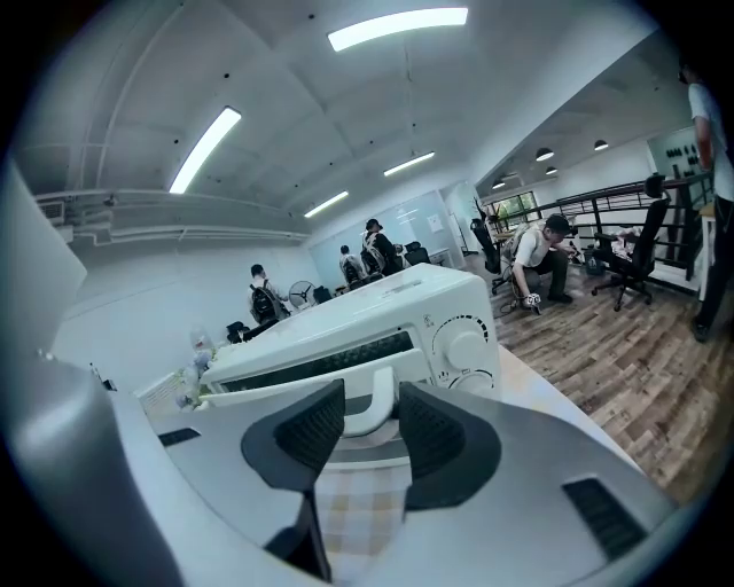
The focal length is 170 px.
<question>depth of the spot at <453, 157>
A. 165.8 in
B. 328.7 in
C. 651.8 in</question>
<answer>A. 165.8 in</answer>
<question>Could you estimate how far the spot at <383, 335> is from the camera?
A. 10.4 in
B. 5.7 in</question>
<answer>B. 5.7 in</answer>
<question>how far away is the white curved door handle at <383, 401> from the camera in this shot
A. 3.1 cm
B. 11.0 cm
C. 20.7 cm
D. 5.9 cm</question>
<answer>B. 11.0 cm</answer>
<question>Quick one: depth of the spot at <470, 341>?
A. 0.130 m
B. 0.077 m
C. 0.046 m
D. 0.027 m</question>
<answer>A. 0.130 m</answer>
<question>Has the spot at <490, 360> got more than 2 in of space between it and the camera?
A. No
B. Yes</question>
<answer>B. Yes</answer>
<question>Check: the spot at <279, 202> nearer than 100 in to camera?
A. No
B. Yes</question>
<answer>A. No</answer>
